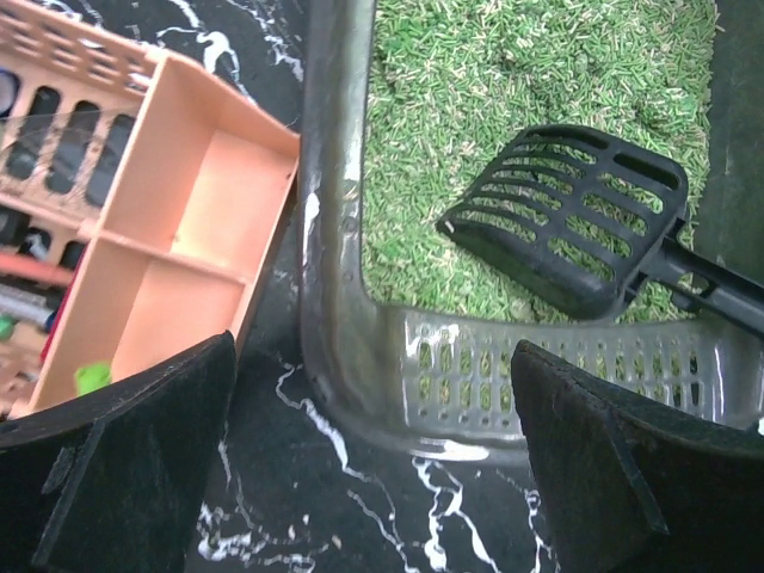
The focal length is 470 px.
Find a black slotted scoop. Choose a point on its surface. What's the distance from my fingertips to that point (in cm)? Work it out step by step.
Where the fingertips would meet: at (367, 349), depth ≈ 14.9 cm
Black slotted scoop: at (574, 214), depth ≈ 23.9 cm
Forward = object depth - fingertip depth = 23.9 - 14.9 = 9.0 cm
Right of the fingertips ≈ 10.5 cm
Down from the fingertips ≈ -5.7 cm
Straight-line distance = sqrt(forward^2 + right^2 + down^2) = sqrt(9.0^2 + 10.5^2 + (-5.7)^2) = 15.0 cm
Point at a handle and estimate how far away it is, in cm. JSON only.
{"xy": [731, 295], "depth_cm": 22.9}
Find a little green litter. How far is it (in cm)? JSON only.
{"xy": [468, 72], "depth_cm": 27.4}
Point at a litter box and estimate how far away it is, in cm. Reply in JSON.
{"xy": [414, 379], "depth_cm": 21.6}
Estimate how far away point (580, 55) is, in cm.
27.8
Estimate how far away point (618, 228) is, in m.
0.23
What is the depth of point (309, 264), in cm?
22.1
